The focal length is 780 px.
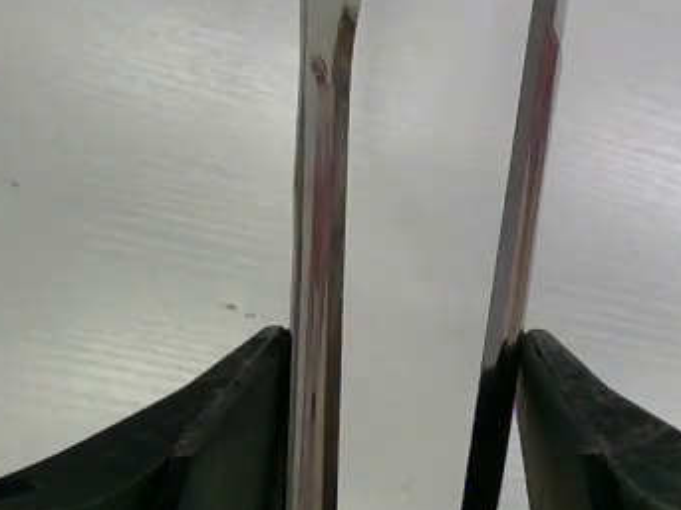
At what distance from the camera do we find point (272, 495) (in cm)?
12.7

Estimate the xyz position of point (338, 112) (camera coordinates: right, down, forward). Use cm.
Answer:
(0.0, -4.8, 26.3)

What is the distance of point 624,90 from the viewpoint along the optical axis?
25.2 centimetres

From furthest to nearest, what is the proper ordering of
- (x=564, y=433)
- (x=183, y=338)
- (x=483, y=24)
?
(x=183, y=338)
(x=483, y=24)
(x=564, y=433)

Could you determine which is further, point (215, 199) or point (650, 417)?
point (215, 199)

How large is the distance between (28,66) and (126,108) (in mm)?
34

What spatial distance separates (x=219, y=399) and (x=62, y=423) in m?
0.193

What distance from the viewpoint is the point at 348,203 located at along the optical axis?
0.264 m

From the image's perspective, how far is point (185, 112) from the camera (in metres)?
0.264

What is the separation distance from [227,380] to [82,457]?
1.18 inches

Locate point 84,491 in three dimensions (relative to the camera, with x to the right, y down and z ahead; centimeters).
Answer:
(-2.5, 2.3, 7.9)

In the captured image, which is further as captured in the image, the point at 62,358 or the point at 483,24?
the point at 62,358

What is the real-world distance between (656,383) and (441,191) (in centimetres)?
10.2

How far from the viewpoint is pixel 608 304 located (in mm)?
260

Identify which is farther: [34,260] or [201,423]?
[34,260]

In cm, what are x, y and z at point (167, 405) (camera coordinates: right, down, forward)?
(-2.3, 2.1, 10.9)

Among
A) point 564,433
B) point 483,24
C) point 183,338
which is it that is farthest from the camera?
point 183,338

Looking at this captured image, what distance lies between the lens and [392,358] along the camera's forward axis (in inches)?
10.58

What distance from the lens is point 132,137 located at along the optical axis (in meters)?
0.267

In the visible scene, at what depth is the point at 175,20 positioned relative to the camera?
0.261 metres

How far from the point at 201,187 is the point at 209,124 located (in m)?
0.021

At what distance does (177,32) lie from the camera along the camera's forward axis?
0.858 feet

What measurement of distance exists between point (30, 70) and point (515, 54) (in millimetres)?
159
